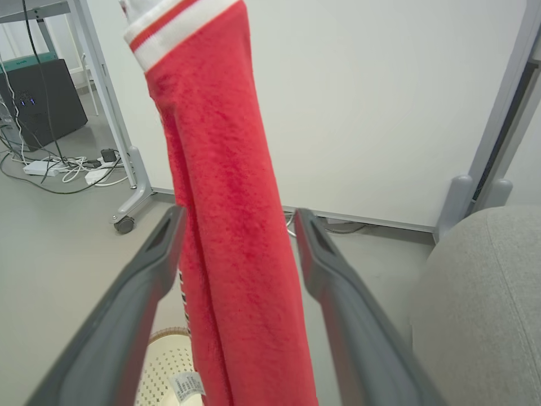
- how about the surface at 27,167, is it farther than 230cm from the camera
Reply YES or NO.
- NO.
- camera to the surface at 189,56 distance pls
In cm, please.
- 10.9cm.
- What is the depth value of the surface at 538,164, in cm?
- 61.3cm.
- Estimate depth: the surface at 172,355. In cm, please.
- 46.8cm.
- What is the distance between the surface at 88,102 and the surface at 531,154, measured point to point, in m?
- 2.798m.
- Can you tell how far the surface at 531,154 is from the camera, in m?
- 0.606m.
